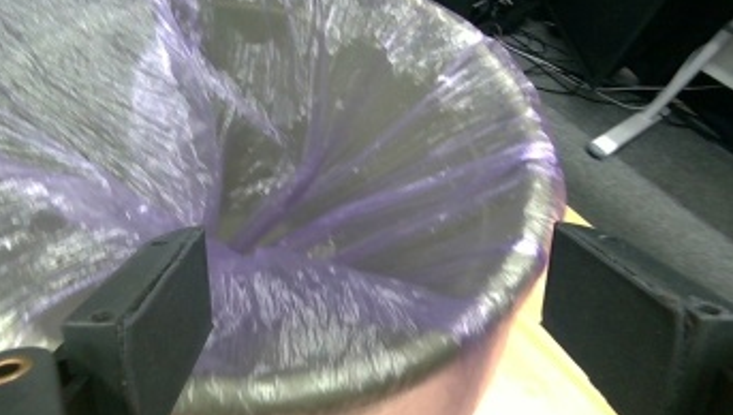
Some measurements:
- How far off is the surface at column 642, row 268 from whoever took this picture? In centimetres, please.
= 7.9
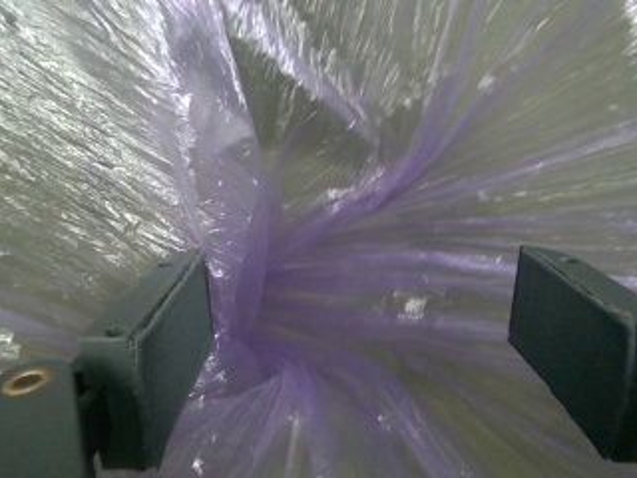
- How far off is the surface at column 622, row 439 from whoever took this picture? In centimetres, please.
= 6.8
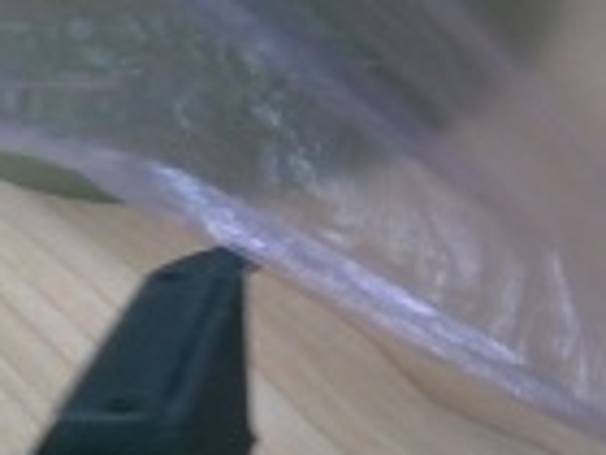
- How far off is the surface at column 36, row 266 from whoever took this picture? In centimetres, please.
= 17.0
